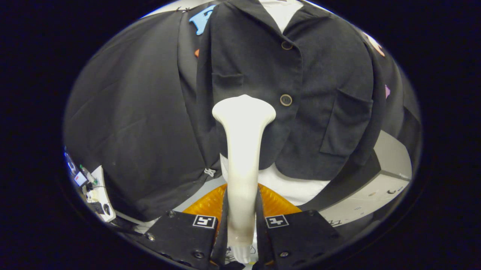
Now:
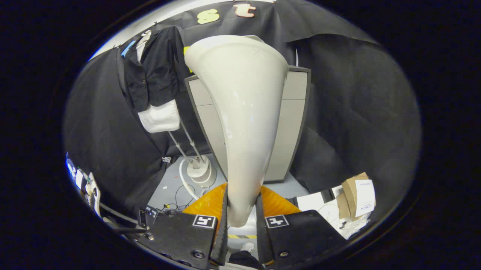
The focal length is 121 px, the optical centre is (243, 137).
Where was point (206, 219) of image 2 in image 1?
on the gripper
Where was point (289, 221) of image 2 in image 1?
on the gripper
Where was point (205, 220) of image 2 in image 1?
on the gripper
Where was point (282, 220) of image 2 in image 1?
on the gripper
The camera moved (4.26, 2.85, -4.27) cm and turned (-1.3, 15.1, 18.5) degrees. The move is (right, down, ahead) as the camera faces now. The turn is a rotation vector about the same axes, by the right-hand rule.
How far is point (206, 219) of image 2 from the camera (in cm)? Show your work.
Match in image 1: it moves with the camera, so can't triangulate
Depth ≈ 6.0 cm
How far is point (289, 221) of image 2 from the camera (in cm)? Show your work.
Match in image 1: it moves with the camera, so can't triangulate
Depth ≈ 5.6 cm
